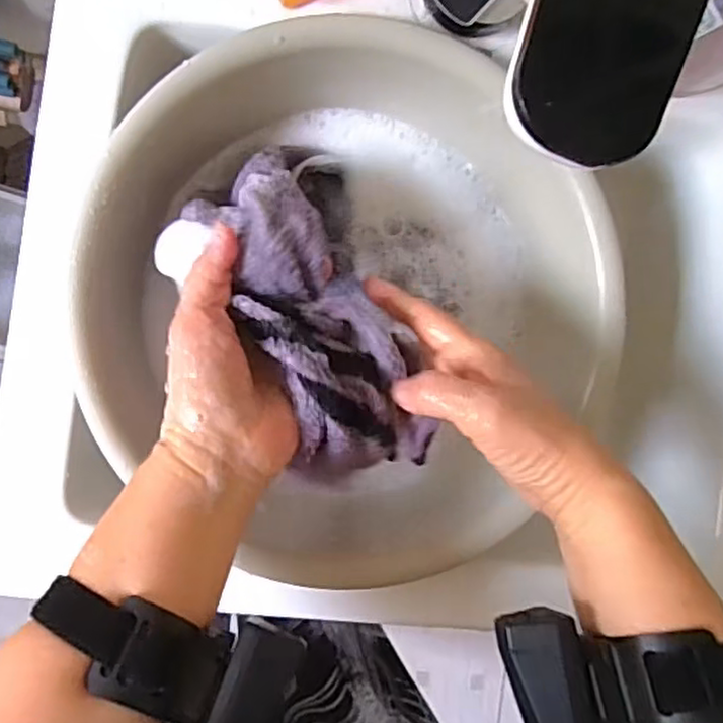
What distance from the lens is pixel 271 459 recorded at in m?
0.34

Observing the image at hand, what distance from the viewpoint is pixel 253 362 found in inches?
13.70

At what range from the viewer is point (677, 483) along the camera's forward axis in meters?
0.51

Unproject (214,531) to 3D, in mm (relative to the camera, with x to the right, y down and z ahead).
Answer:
(-66, 74, 307)

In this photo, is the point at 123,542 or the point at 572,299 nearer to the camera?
the point at 123,542

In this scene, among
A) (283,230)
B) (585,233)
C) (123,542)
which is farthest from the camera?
(585,233)

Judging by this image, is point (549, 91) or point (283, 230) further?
point (283, 230)

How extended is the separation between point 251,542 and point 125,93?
0.916 ft

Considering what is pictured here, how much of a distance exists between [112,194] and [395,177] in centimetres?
20.2

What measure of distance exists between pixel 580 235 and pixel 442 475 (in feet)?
0.58

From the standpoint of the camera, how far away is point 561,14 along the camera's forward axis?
207 mm

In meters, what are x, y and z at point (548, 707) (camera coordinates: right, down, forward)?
(0.077, 0.143, 0.309)

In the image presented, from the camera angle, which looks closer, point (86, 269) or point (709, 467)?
point (86, 269)

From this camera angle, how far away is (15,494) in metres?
0.39

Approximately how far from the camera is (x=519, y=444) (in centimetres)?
32.5

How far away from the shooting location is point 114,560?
11.02 inches

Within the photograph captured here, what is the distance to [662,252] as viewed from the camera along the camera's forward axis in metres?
0.54

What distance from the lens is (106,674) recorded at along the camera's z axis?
0.26m

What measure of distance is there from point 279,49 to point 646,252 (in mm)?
331

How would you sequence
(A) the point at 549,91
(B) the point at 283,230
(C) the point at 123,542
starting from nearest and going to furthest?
(A) the point at 549,91 < (C) the point at 123,542 < (B) the point at 283,230

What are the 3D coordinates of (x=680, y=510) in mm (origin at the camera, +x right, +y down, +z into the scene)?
(219, 101, 508)

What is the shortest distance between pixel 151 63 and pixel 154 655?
31.9 cm

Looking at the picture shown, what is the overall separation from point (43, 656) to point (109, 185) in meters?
0.23
